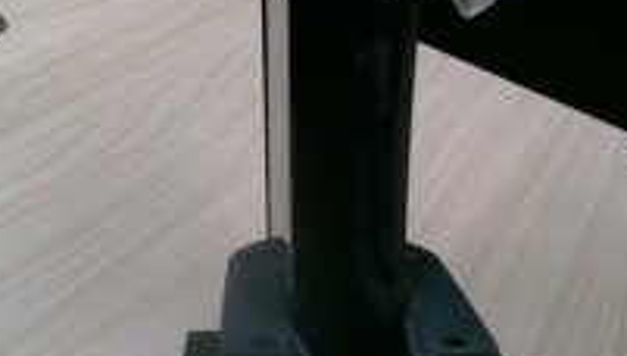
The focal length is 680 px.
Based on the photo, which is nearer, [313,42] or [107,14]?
[313,42]

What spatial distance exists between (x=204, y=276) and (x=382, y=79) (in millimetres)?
256

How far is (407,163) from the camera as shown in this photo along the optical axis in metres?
0.079

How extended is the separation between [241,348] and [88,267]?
0.250 meters

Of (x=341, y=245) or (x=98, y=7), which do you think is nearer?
(x=341, y=245)

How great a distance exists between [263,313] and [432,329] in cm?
2.1

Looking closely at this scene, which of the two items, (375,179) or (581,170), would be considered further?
(581,170)

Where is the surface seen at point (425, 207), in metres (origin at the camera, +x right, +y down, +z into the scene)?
(0.064, 0.018, 0.398)

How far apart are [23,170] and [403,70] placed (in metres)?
0.318

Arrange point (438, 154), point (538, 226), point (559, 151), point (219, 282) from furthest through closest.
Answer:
point (559, 151) → point (438, 154) → point (538, 226) → point (219, 282)

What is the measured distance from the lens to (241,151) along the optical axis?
0.403 metres

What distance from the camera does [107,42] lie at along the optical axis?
474mm

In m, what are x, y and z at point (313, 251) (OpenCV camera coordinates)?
(0.000, 0.009, 0.078)

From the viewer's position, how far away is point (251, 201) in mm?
369

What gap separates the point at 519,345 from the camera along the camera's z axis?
1.069 feet

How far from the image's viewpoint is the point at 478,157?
45.4cm

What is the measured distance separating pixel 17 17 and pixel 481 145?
0.333 metres

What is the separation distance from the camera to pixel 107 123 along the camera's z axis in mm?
397

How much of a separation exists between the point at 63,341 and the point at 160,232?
0.081 m

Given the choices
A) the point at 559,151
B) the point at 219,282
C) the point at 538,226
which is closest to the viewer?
the point at 219,282

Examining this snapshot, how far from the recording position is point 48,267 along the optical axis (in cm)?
29.9

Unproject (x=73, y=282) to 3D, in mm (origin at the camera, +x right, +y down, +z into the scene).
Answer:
(-108, 47, 295)

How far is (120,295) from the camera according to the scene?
0.296 m
